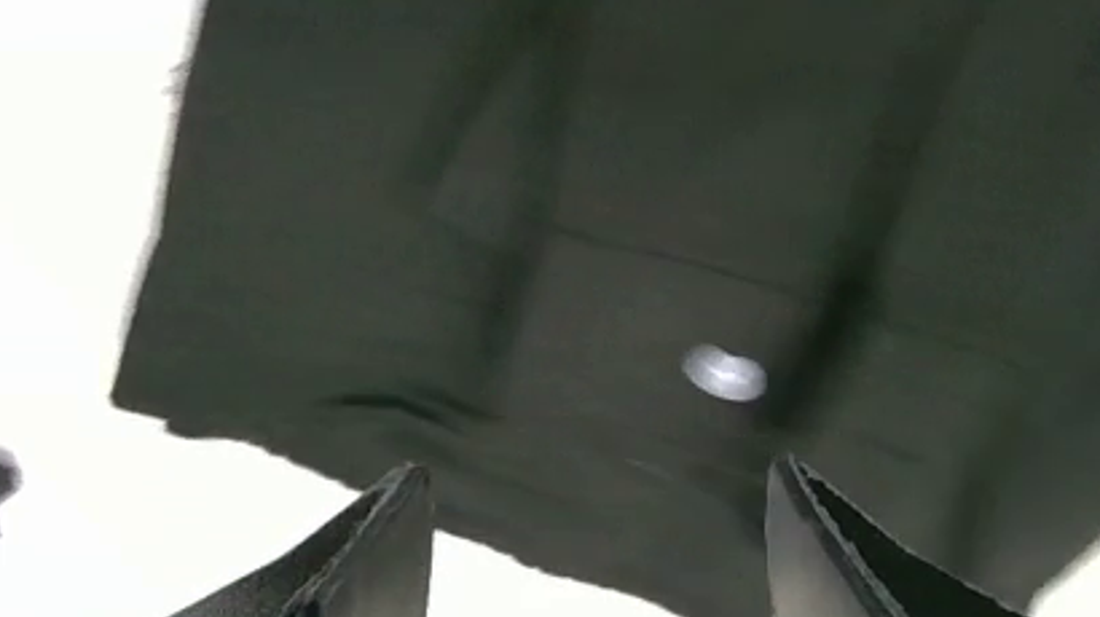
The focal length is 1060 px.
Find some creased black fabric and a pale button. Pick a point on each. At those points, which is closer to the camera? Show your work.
Creased black fabric: at (964, 68), depth: about 20.7 cm
Pale button: at (728, 376), depth: about 25.5 cm
Comparison: 20.7 < 25.5
Answer: creased black fabric
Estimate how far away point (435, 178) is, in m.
0.23
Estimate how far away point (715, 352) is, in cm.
25.2
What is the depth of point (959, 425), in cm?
26.4
